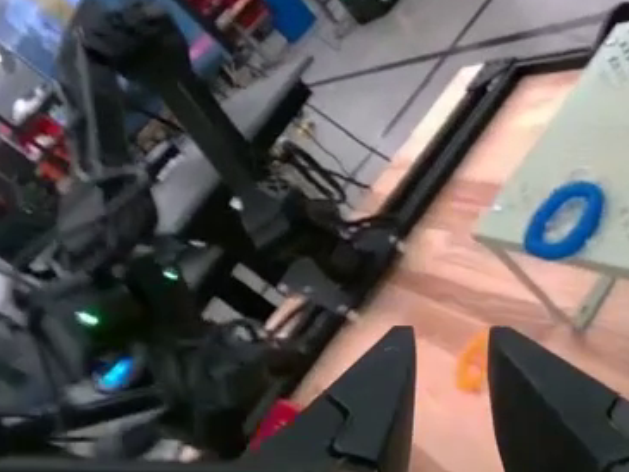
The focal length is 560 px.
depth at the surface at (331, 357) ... 0.683 metres
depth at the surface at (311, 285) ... 0.764 metres
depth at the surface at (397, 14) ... 4.712 metres
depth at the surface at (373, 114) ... 3.620 metres
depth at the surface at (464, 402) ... 0.482 metres
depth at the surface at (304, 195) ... 0.676 metres
